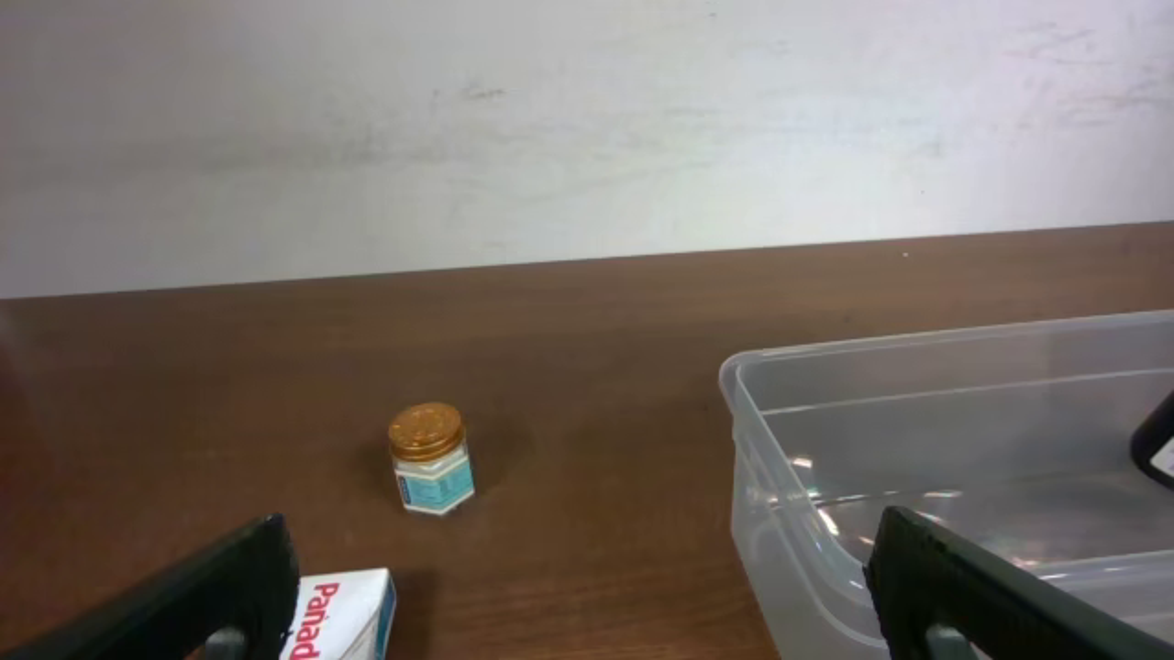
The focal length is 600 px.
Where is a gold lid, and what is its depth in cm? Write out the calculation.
Position in the image: (426, 431)
Opposite edges: (389, 437), (464, 427)
Span in the image = sqrt((464 - 389)^2 + (437 - 427)^2) = 76 px
Physical span ≈ 3.8 cm
Depth = focal length * physical span / span in the image = 600 * 3.8 / 76 = 30.0 cm
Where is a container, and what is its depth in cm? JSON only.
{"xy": [967, 424], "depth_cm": 30.4}
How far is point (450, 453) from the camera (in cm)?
30.9
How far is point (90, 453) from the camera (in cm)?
38.1
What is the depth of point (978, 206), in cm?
64.3
